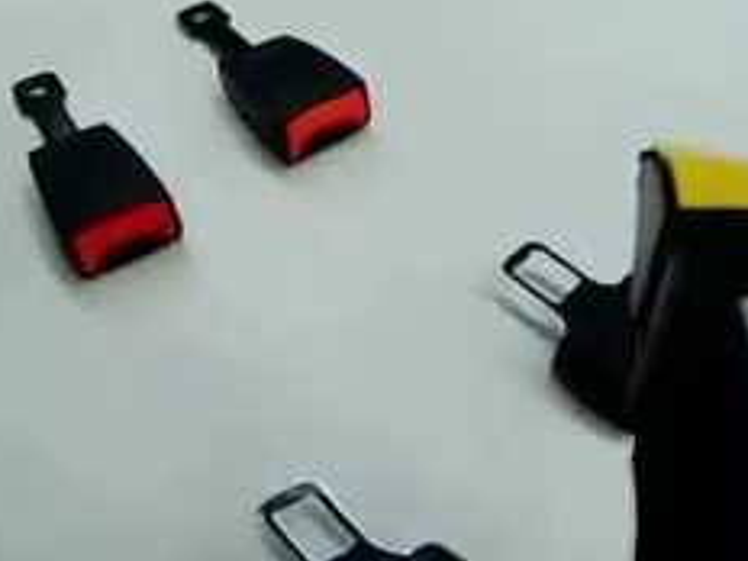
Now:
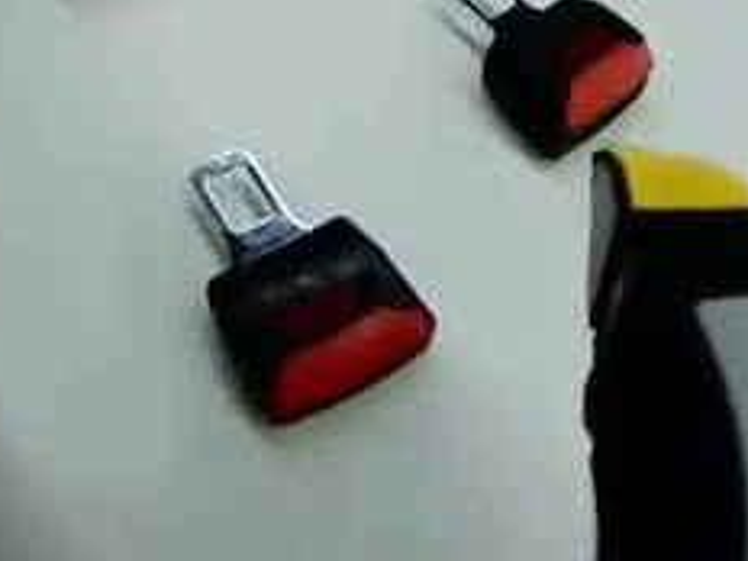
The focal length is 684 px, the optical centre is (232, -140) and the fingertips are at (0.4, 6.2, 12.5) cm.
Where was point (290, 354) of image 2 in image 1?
out of view
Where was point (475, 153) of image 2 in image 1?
[555, 446]
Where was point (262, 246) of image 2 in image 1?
out of view
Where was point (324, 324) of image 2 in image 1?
out of view
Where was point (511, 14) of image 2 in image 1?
[577, 294]
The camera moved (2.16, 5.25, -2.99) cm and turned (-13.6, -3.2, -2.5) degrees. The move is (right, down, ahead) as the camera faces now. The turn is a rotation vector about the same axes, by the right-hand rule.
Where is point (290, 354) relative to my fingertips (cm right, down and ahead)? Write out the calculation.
In image 1: out of view, so can't triangulate
Estimated depth ≈ 13.0 cm
Right of the camera ≈ 1.4 cm
Down from the camera ≈ 11.6 cm
From the fingertips = (right, down, depth) - fingertips = (1.4, 11.6, 13.0) - (0.4, 6.2, 12.5) = (1.0, 5.4, 0.5) cm
Between the fingers? no
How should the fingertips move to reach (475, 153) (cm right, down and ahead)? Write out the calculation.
In image 1: (555, 446)
Lens distortion: too large to triangulate
Estimated depth ≈ 20.4 cm
Right of the camera ≈ 8.1 cm
Down from the camera ≈ 9.8 cm
From the fingertips = (right, down, depth) - fingertips = (8.1, 9.8, 20.4) - (0.4, 6.2, 12.5) = (7.7, 3.6, 7.9) cm
Between the fingers? no
